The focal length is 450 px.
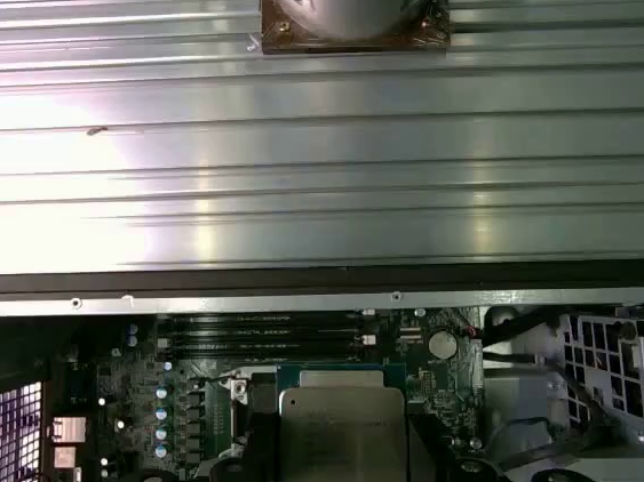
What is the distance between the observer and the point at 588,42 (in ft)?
1.278

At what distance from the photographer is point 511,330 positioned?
0.347 meters

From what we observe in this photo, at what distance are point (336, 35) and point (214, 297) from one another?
0.898 ft

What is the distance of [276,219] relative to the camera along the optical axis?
377mm

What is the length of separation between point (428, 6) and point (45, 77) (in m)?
0.338

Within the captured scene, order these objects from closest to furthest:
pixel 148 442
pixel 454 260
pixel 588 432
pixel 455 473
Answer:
pixel 455 473, pixel 588 432, pixel 148 442, pixel 454 260

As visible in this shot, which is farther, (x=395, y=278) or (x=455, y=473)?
(x=395, y=278)

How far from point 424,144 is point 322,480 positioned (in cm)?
29.8

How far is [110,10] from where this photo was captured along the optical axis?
394mm

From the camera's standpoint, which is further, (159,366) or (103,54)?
(103,54)

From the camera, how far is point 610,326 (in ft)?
0.935

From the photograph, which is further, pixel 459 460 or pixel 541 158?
pixel 541 158

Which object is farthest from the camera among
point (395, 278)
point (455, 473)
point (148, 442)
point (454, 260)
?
point (454, 260)

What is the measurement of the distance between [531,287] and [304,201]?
219 mm

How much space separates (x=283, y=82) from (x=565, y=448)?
13.08 inches

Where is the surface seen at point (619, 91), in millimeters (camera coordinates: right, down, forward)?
(250, -126, 384)

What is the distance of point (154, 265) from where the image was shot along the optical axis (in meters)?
0.375

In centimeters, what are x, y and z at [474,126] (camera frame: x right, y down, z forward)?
(12.7, -9.6, 38.2)

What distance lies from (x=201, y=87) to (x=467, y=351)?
305 millimetres

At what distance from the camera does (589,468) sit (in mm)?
247

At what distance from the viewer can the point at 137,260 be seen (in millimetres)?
375

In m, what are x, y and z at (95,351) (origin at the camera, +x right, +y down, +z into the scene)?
(-0.171, 0.083, 0.334)

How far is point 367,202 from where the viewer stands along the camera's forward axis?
37.7 centimetres
